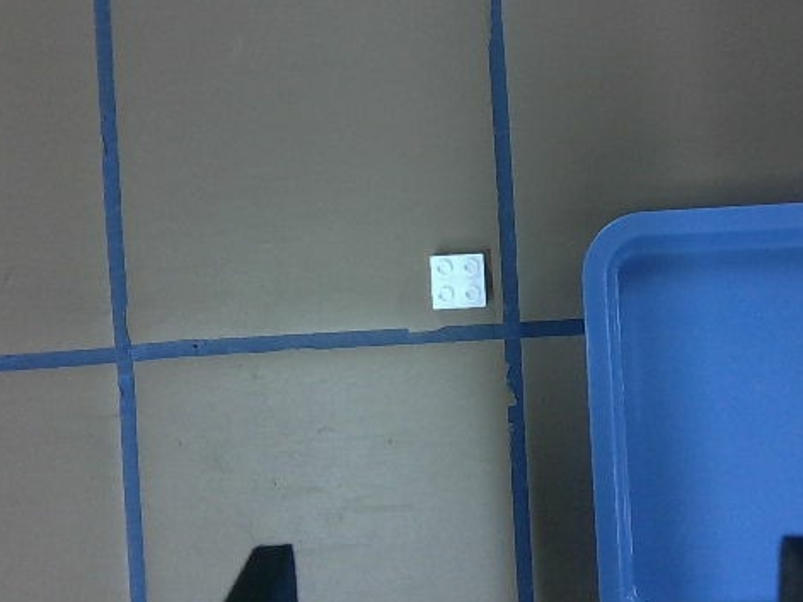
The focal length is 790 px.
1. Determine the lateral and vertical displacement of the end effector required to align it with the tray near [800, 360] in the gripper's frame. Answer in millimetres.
187 mm right; 32 mm down
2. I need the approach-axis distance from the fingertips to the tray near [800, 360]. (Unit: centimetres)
about 32.4 cm
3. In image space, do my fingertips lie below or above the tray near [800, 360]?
below
